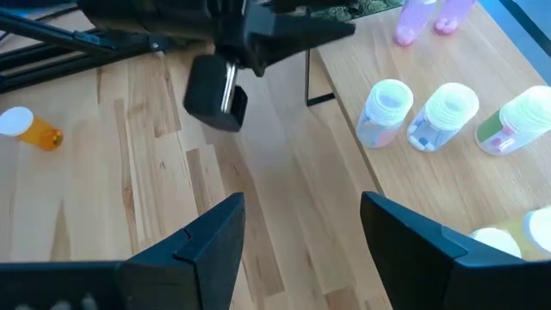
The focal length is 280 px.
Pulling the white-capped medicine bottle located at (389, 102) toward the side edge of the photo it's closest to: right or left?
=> right
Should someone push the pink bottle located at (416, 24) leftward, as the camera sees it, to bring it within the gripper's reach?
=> yes
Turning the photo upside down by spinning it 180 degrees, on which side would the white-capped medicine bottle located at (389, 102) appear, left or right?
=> left
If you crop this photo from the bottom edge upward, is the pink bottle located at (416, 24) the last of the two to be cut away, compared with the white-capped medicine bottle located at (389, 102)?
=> yes
